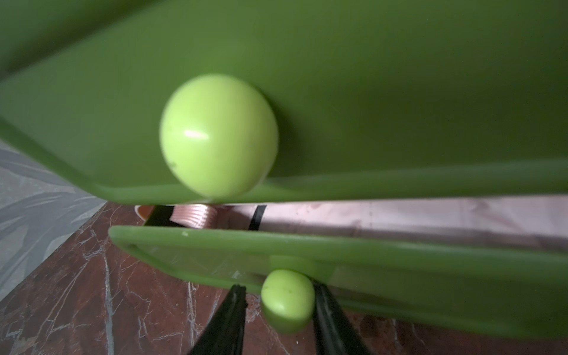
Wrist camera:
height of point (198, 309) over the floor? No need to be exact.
It's 0 centimetres up.
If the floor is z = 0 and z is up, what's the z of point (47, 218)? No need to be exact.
It's 2 centimetres up.
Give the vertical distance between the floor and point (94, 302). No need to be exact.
It's 0 centimetres up.
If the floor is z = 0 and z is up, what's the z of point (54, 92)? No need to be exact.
It's 20 centimetres up.
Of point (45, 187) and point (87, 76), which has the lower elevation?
Point (45, 187) is lower.
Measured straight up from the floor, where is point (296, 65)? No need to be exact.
Its height is 19 centimetres.
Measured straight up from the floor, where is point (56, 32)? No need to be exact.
It's 21 centimetres up.
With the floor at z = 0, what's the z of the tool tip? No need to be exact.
I'd estimate 11 centimetres.
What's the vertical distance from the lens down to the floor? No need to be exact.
It's 21 centimetres up.
